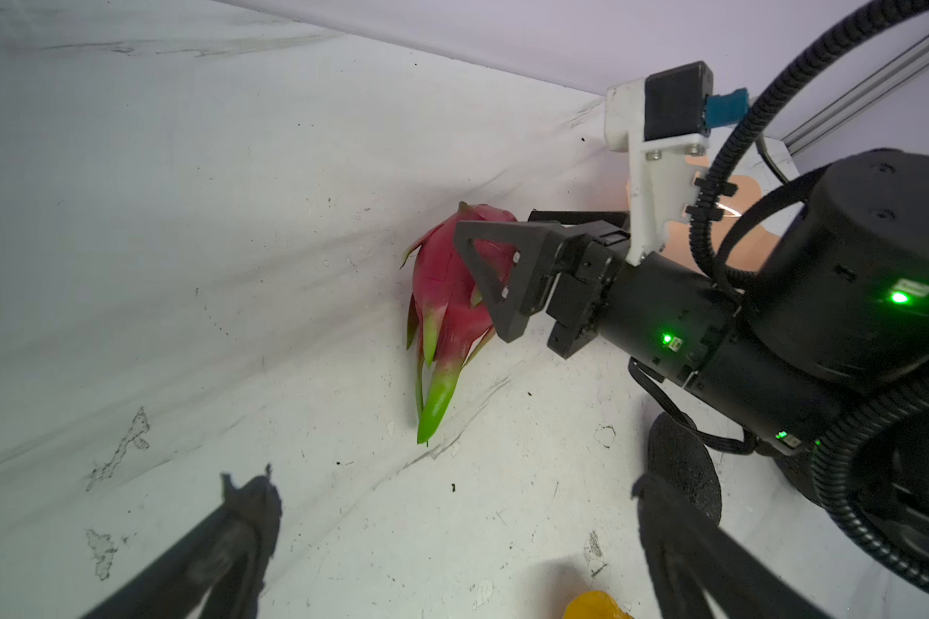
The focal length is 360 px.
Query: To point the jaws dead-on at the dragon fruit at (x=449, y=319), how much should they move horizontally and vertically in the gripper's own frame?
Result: It's 0.4 inches left and 1.6 inches down in the gripper's frame.
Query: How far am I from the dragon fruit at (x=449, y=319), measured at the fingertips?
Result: The gap is 6.4 inches.
